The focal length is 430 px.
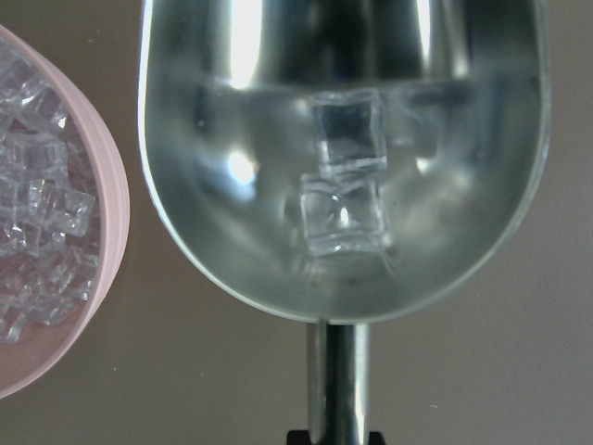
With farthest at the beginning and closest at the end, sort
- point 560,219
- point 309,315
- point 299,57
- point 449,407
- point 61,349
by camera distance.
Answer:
point 449,407 > point 560,219 > point 61,349 > point 299,57 > point 309,315

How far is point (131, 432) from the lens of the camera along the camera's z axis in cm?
31.4

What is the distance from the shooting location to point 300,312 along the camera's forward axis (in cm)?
8.1

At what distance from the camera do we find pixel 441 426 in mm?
302

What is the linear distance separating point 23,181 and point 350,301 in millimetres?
215

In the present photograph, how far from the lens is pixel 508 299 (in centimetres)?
28.6

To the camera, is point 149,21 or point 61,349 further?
point 61,349

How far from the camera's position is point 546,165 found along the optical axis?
27.3 centimetres

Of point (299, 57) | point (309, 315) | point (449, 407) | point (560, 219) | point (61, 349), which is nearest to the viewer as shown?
point (309, 315)

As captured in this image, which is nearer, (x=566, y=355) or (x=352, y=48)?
(x=352, y=48)

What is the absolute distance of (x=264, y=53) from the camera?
0.362 feet

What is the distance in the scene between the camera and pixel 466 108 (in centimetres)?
12.7

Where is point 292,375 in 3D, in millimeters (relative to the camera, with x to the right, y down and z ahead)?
(-4, 109, 301)

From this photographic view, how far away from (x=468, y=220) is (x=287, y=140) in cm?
5.2

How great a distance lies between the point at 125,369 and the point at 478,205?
0.280 metres

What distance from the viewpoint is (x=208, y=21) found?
101 mm

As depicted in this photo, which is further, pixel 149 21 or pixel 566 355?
pixel 566 355

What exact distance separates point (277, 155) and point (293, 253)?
0.028 m

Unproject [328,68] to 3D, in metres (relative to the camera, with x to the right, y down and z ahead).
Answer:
(0.008, -0.042, 0.117)

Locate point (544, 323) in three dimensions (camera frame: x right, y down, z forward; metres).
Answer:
(0.166, 0.068, 0.287)

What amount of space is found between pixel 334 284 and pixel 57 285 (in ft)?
0.696

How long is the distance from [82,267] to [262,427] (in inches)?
6.67

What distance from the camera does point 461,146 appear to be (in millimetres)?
124
